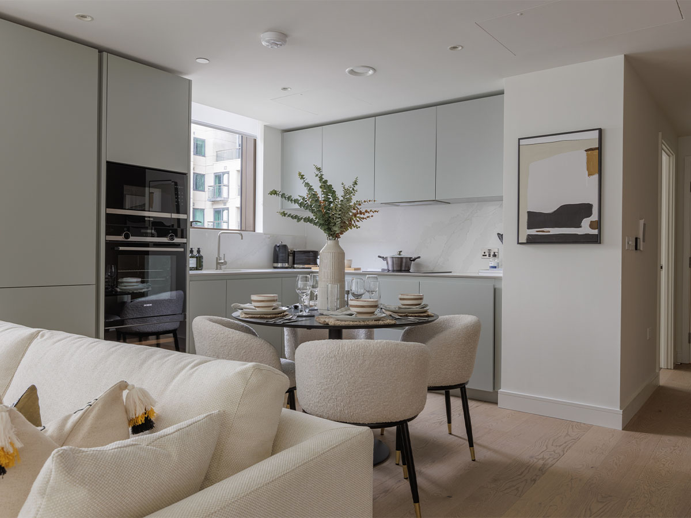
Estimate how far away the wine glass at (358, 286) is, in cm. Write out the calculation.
Opposite edges: (357, 277), (357, 299)
Physical size ≈ 11.2 cm
Size in the image = 299 - 277 = 22 px
Focal length ≈ 520 px
Distance from the camera = focal length * physical size / size in the image = 520 * 11.2 / 22 = 264.7 cm
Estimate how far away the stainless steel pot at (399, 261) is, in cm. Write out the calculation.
Opposite edges: (378, 258), (420, 258)
Physical size ≈ 38.1 cm
Size in the image = 420 - 378 = 42 px
Distance from the camera = focal length * physical size / size in the image = 520 * 38.1 / 42 = 471.7 cm
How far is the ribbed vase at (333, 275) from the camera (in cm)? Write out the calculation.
Opposite edges: (331, 239), (331, 306)
Physical size ≈ 36.5 cm
Size in the image = 306 - 239 = 67 px
Distance from the camera = focal length * physical size / size in the image = 520 * 36.5 / 67 = 283.3 cm
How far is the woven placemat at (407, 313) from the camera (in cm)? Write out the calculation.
Opposite edges: (384, 312), (431, 313)
Physical size ≈ 23.8 cm
Size in the image = sqrt((431 - 384)^2 + (313 - 312)^2) = 47 px
Distance from the camera = focal length * physical size / size in the image = 520 * 23.8 / 47 = 263.3 cm
